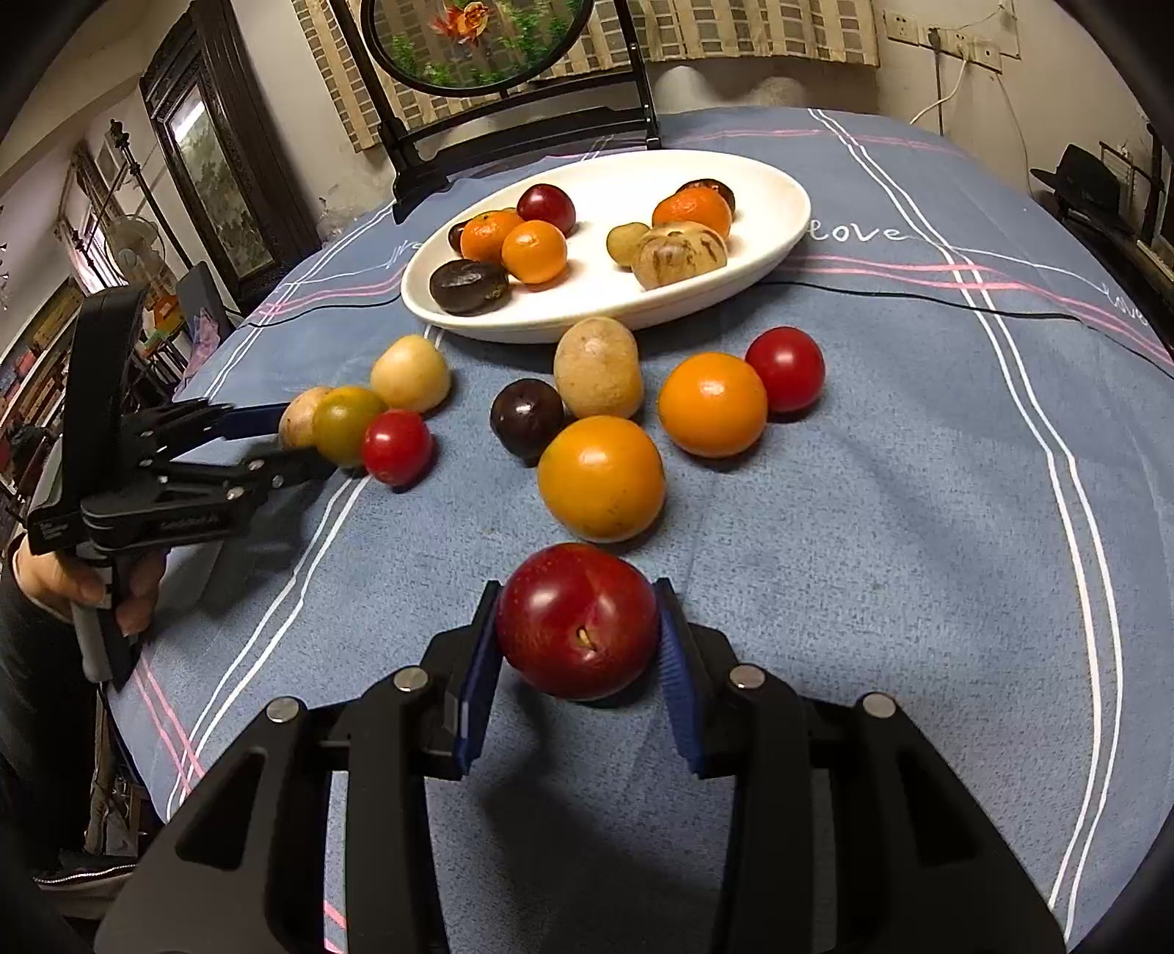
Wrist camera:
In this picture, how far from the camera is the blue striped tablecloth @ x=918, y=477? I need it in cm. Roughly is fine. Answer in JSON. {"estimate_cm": 12}
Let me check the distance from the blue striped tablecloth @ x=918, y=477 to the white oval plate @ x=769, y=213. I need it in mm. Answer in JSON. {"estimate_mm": 192}
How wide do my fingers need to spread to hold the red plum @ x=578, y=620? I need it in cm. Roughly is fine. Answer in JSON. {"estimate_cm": 4}
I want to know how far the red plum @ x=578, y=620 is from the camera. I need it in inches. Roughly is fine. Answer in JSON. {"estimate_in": 4}
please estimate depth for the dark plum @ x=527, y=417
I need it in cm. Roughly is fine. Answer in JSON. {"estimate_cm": 16}
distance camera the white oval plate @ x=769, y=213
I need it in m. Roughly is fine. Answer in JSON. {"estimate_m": 0.22}
